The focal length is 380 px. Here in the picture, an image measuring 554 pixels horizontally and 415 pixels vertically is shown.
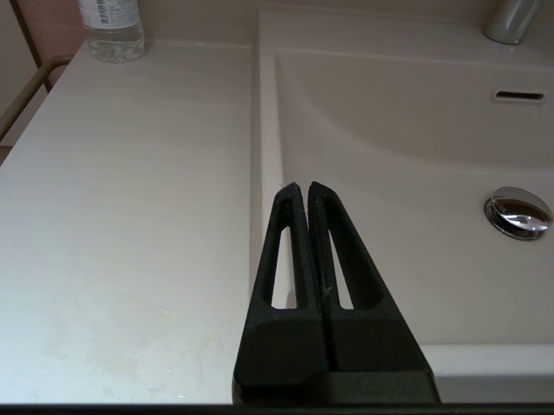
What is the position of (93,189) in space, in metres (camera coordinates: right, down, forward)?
(-0.158, -0.015, 0.316)

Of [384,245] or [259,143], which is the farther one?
[384,245]

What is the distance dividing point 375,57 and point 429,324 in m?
0.281

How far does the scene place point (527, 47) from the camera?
45.9 cm

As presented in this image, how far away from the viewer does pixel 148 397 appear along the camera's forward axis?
8.29 inches

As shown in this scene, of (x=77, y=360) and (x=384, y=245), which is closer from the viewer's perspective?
(x=77, y=360)

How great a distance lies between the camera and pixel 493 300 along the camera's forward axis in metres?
0.354

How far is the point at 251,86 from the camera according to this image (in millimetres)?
419

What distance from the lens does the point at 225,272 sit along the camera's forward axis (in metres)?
0.274

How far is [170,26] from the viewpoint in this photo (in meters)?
0.494

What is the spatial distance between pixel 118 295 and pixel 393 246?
0.265 metres

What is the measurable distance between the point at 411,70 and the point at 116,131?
1.065 feet

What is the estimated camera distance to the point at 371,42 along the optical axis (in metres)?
0.433

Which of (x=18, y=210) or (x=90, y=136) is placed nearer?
(x=18, y=210)

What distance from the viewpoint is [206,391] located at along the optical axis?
216mm

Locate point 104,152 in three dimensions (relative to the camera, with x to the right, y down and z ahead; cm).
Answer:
(-16.3, -5.2, 34.8)

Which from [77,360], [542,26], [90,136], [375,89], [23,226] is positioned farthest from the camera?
[542,26]

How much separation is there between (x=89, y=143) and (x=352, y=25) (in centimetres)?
33.5

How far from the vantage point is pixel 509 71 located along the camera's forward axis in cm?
42.6

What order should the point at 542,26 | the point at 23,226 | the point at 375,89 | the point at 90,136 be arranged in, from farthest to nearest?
the point at 542,26
the point at 375,89
the point at 90,136
the point at 23,226

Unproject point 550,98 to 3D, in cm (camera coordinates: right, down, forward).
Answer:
(32.2, -12.8, 44.3)

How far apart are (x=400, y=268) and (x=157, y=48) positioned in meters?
0.413

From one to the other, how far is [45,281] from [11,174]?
0.400 ft
